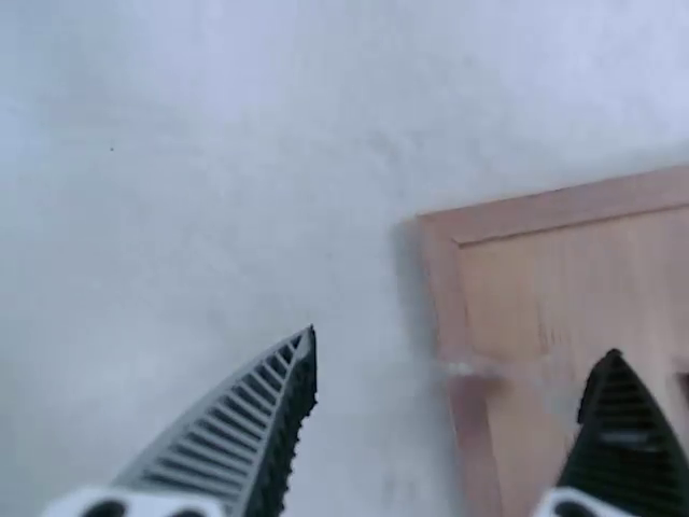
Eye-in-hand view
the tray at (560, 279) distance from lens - 13.7 centimeters
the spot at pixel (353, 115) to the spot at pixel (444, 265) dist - 4.9 centimeters
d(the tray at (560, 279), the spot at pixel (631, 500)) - 7.1 centimeters
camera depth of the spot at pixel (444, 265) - 13.9 centimeters
